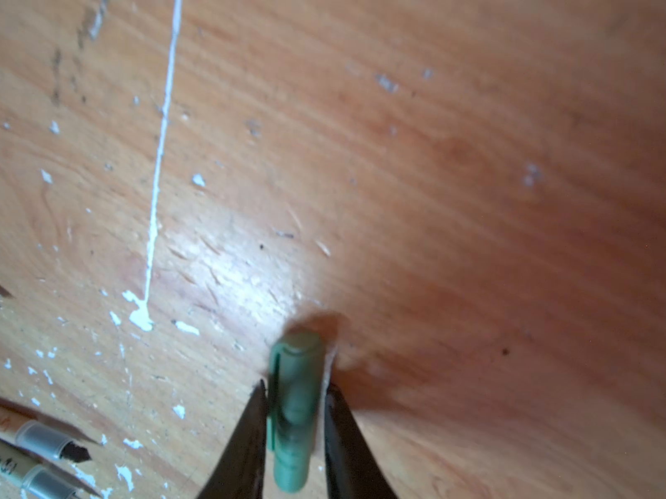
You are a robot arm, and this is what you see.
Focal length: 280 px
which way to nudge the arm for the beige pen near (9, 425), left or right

Left.

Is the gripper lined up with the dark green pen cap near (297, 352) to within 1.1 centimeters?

Nope.

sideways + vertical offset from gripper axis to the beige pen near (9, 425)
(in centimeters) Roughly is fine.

Left 16 centimeters / down 7 centimeters.

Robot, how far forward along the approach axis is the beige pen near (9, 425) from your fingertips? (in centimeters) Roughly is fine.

4 centimeters.

